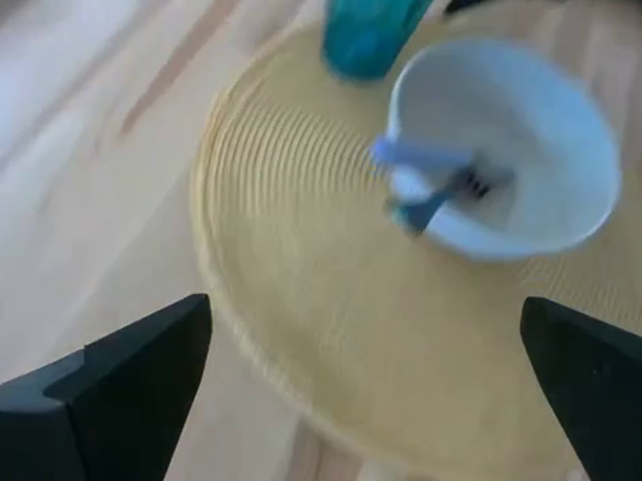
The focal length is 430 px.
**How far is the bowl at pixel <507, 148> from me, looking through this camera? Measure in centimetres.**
33.6cm

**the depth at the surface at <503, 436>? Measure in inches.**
10.7in

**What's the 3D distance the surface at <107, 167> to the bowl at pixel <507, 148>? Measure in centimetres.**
29.3cm

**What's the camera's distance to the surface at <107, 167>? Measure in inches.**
11.5in

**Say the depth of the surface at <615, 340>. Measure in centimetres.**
7.8cm

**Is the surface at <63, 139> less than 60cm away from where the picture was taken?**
Yes

